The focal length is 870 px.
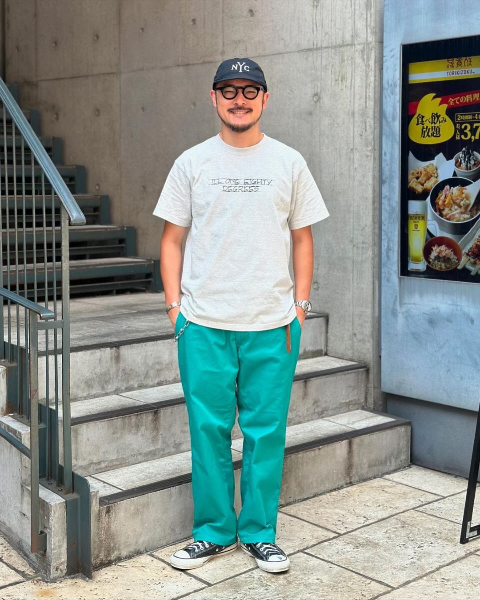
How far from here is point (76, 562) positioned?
11.2 ft

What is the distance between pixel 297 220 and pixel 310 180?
0.16 m

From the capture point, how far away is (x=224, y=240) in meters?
3.26

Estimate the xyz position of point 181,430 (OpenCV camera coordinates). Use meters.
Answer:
(-0.28, 0.62, 4.14)

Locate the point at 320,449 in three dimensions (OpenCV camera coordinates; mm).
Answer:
(395, 737, 4270)

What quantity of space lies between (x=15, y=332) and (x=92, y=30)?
9.75 ft

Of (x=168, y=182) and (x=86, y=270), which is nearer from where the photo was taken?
(x=168, y=182)

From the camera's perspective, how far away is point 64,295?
3.35 meters

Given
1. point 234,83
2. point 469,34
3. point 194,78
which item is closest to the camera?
point 234,83

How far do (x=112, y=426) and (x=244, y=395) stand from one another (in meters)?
0.76

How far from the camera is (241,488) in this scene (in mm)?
3518

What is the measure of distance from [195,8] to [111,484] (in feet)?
11.0

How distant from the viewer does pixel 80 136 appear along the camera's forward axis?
6.75 metres

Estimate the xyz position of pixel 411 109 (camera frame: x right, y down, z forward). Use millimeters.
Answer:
(903, -1004, 4555)

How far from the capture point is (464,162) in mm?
4371

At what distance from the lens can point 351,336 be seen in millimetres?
5043

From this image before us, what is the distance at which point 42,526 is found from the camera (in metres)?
3.40

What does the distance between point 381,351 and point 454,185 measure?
1034mm

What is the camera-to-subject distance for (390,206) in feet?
15.4

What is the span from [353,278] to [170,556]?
2.04 m

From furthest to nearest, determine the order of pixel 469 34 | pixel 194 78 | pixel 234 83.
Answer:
1. pixel 194 78
2. pixel 469 34
3. pixel 234 83

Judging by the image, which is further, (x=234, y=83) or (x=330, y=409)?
(x=330, y=409)

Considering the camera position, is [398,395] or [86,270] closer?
[398,395]
